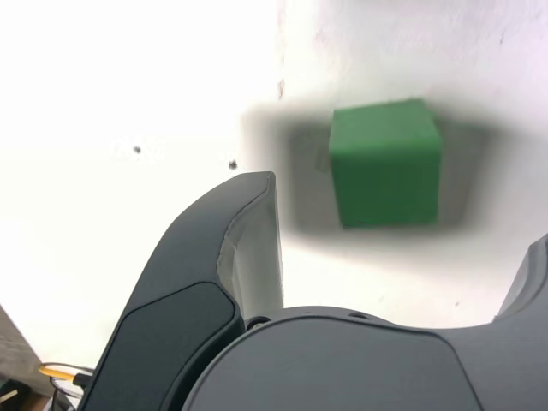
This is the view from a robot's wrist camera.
### If you measured from the camera, would the spot at (387, 39) or the spot at (146, 358) be closer?
the spot at (146, 358)

### At what distance from the camera does the spot at (186, 303) appear? A rough figure will do.
71 mm

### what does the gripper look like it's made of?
mostly dark grey plastic or coated metal

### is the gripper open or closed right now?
the gripper is open.

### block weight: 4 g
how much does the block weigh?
the block weighs 4 g.

### Of the spot at (259, 353) and the spot at (20, 92), which lies nearer to the camera?
the spot at (259, 353)

### Along the viewing direction, how far away is the green cube at (385, 162)? A rough figure will do.
124 mm

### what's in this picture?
a dark grey robot gripper is over a white surface with a green cube on it, and there are some wires in the bottom left corner.

